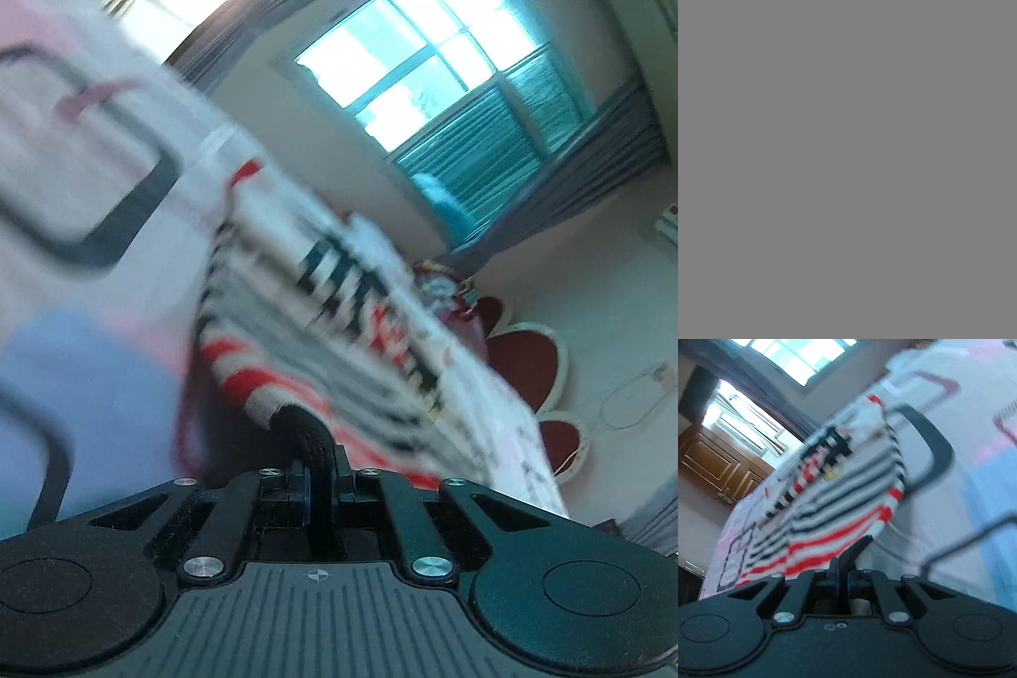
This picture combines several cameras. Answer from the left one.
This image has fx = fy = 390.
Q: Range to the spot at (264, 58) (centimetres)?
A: 155.0 centimetres
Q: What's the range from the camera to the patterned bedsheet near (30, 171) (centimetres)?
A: 15.7 centimetres
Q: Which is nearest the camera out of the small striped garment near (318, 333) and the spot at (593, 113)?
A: the small striped garment near (318, 333)
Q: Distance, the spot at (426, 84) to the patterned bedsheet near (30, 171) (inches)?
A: 89.4 inches
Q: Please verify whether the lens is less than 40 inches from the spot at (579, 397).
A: no
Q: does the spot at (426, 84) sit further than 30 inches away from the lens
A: yes
